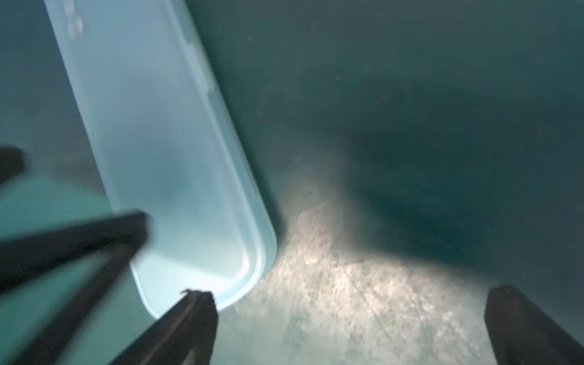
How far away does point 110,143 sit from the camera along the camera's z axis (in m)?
0.20

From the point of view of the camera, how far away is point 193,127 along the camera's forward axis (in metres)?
0.18

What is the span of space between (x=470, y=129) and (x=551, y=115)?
36 millimetres

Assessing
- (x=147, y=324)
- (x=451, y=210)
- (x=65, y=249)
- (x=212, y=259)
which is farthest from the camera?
(x=147, y=324)

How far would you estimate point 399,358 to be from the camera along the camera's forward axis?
0.16 meters

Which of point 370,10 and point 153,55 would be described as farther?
point 153,55

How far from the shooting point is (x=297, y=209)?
171 millimetres

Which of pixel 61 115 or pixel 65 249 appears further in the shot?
pixel 61 115

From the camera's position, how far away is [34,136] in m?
0.23

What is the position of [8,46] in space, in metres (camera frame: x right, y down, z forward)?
(-0.184, -0.086, 0.231)

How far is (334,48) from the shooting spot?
15.7 centimetres

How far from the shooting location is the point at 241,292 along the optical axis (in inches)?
6.66

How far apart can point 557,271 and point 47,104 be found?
302 mm

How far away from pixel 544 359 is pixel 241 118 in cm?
15.7

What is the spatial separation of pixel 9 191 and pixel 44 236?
0.16 m

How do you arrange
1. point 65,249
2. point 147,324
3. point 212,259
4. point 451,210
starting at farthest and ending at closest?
point 147,324
point 212,259
point 451,210
point 65,249

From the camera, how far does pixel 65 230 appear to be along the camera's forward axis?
11.8cm

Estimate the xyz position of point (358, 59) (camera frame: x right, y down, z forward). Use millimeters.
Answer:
(35, -60, 153)

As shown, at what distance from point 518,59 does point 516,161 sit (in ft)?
0.15

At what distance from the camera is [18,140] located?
232 millimetres

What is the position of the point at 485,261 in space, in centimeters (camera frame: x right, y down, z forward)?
(9.2, 3.5, 14.0)

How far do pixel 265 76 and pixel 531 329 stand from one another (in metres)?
0.15
